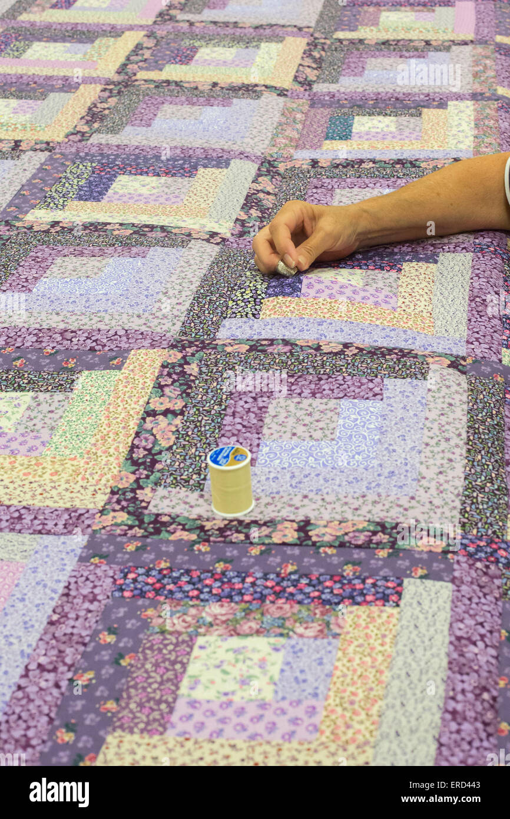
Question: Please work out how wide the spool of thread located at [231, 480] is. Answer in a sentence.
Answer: The real width of the spool of thread located at [231, 480] is roughly 2.9 centimetres.

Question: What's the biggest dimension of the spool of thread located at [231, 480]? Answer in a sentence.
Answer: Lengthwise, the spool of thread located at [231, 480] comes in at around 5.3 centimetres.

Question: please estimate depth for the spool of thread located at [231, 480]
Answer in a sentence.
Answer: From where the picture was taken, the spool of thread located at [231, 480] is about 95.2 centimetres away.

